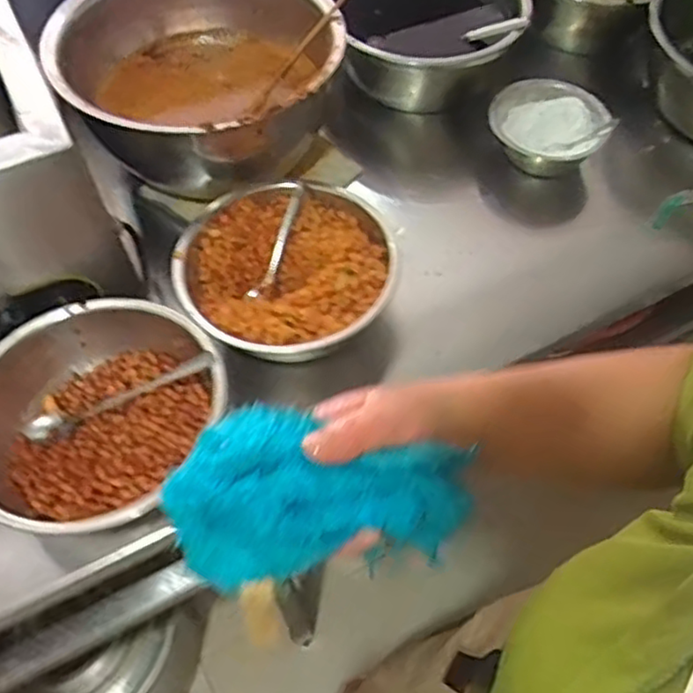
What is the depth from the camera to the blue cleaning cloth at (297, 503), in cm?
35.1
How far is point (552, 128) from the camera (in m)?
0.826
